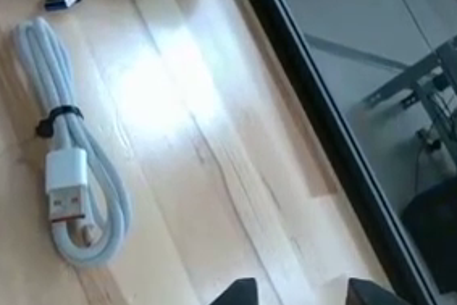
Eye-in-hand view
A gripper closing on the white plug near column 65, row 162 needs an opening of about 16 mm.
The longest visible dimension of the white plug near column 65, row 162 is 26 mm.
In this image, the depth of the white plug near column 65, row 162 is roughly 191 mm.
